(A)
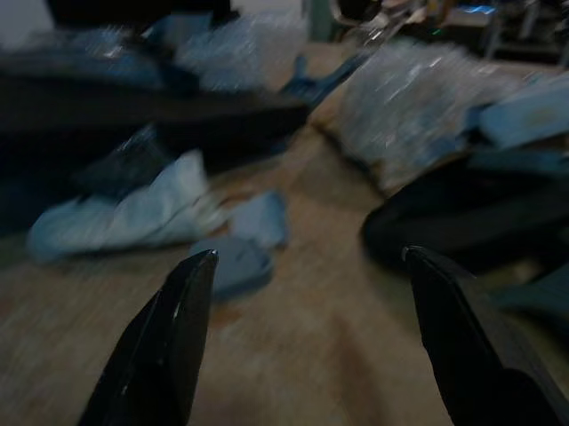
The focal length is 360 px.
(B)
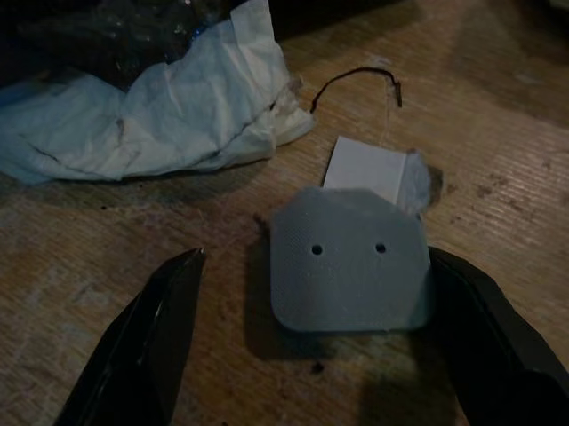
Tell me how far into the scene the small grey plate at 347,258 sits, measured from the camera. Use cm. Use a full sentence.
The depth of the small grey plate at 347,258 is 9.6 centimetres.
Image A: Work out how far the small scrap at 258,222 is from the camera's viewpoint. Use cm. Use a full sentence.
The distance from the camera to the small scrap at 258,222 comes out to 19.6 centimetres.
